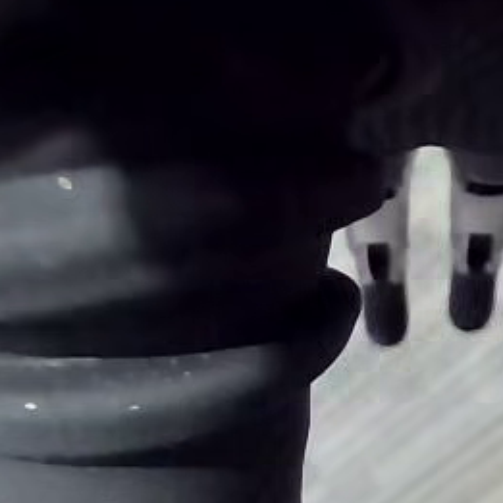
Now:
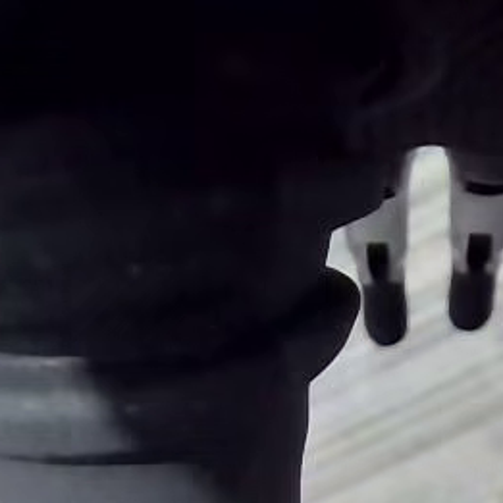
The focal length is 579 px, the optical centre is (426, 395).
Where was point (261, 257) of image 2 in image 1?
on the gripper
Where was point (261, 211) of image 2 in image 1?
on the gripper
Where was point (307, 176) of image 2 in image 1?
on the gripper
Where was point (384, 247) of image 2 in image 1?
on the gripper
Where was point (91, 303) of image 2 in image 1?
on the gripper
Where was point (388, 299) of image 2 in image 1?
on the gripper
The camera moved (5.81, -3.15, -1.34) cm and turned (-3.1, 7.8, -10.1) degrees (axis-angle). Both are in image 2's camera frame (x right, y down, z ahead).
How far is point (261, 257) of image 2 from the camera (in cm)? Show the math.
Match in image 1: it moves with the camera, so can't triangulate
Depth by eye ≈ 5.3 cm
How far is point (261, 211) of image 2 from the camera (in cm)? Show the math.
Match in image 1: it moves with the camera, so can't triangulate
Depth by eye ≈ 5.1 cm
